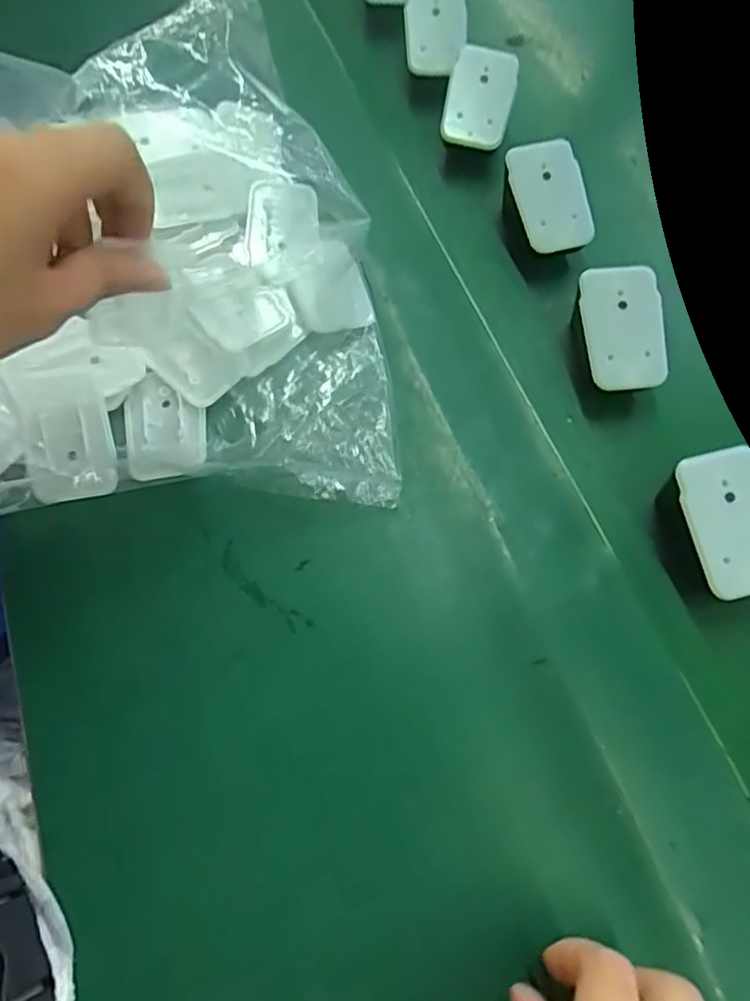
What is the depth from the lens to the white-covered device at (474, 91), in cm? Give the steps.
Opposite edges: (490, 48), (468, 147)
Actual size parallel to the image plane ≈ 6.6 cm
Apparent size = √((490 − 468)² + (147 − 48)²) = 101 px
Focal length ≈ 630 px
Distance = focal length × actual size ÷ apparent size = 630 × 6.6 ÷ 101 = 41.2 cm
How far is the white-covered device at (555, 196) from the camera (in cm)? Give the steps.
Opposite edges: (535, 142), (563, 253)
Actual size parallel to the image plane ≈ 6.8 cm
Apparent size = √((563 − 535)² + (253 − 142)²) = 114 px
Distance = focal length × actual size ÷ apparent size = 630 × 6.8 ÷ 114 = 37.6 cm
